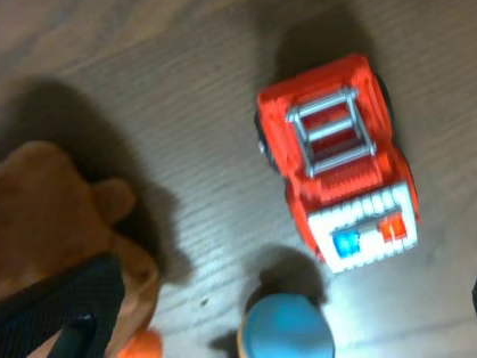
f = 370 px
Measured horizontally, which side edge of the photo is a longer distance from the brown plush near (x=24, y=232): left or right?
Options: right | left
right

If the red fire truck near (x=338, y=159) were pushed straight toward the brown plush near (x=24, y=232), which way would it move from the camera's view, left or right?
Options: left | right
left

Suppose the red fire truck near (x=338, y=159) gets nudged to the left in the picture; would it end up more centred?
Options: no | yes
yes

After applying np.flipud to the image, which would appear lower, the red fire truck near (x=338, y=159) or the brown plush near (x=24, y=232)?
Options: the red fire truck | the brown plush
the red fire truck

